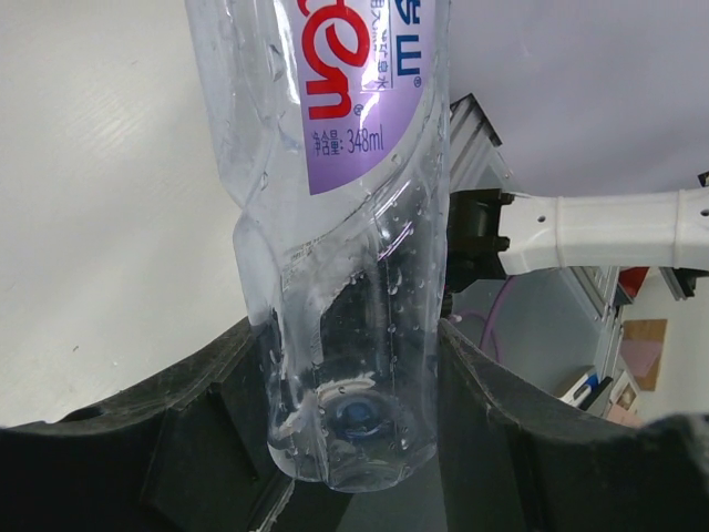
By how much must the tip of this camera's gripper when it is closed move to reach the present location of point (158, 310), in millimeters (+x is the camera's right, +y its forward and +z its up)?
(-153, 231, -17)

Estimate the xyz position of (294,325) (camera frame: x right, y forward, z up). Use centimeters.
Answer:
(-1.3, 10.7, -1.3)

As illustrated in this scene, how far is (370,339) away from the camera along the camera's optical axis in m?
0.108

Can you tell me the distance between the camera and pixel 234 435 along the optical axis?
0.095 meters

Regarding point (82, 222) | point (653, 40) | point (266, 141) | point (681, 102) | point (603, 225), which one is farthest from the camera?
point (681, 102)

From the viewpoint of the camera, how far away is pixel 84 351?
34.3 cm

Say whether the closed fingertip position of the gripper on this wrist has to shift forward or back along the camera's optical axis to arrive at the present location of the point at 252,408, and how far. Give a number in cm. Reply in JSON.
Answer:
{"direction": "back", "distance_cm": 4.2}

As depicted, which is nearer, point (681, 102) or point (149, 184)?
point (149, 184)

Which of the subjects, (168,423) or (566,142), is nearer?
(168,423)

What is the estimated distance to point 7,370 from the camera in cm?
31.3

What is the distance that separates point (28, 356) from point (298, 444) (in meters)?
0.288

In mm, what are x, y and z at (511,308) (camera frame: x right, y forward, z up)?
(231, 700, -63)

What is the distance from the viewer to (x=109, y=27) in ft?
1.277

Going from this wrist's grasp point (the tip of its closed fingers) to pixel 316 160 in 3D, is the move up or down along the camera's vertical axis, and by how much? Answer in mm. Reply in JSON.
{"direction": "up", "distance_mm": 38}

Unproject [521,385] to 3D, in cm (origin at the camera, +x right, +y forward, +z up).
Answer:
(3.1, 8.8, -2.2)

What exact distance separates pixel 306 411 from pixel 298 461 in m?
0.016

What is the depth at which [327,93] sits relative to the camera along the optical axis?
85 millimetres

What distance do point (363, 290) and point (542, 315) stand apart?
723 mm

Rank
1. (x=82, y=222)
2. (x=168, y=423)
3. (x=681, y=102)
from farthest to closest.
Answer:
(x=681, y=102) → (x=82, y=222) → (x=168, y=423)

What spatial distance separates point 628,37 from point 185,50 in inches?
20.14

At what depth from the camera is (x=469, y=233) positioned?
17.07 inches

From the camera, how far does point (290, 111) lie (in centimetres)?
8.8

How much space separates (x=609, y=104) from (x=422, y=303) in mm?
666

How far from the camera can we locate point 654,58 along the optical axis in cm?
57.9

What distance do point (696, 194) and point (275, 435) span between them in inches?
15.27

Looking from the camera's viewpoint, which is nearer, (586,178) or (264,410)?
(264,410)

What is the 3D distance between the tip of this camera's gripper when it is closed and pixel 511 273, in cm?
31.1
